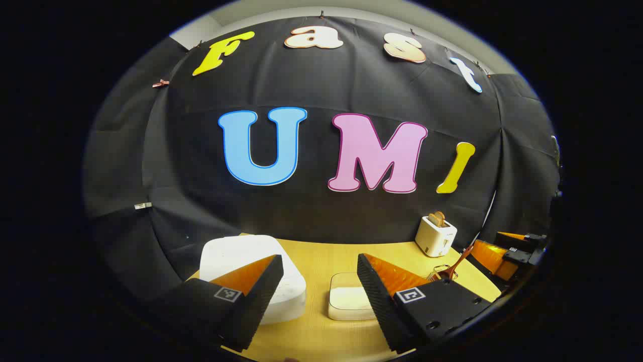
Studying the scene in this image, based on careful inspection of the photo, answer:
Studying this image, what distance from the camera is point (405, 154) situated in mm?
503

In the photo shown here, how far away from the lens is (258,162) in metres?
0.54

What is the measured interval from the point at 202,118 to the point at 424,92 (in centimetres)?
86.5

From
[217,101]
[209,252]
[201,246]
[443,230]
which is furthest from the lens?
[201,246]

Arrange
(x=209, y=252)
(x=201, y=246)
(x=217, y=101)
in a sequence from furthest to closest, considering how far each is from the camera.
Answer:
(x=201, y=246)
(x=217, y=101)
(x=209, y=252)

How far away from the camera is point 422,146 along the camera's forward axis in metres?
0.48

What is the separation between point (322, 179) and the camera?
0.56m

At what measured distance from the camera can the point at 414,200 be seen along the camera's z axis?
1.916 ft

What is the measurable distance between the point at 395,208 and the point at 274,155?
519 mm

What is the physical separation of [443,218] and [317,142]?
2.141 feet

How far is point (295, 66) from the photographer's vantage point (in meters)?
0.41

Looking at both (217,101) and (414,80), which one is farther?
(217,101)

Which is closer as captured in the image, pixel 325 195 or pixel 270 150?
pixel 270 150

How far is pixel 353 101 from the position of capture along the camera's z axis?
44.6cm

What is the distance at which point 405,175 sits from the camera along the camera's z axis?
53.6 cm

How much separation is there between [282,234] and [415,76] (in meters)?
0.93

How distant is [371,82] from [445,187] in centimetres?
56.7

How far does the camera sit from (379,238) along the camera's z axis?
26.93 inches

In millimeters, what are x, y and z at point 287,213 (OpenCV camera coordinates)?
(-137, 127, 630)

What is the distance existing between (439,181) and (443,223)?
22.2 centimetres

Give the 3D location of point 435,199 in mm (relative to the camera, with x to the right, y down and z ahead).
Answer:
(506, 69, 582)

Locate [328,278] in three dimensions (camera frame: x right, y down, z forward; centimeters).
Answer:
(2.6, 37.8, 48.8)
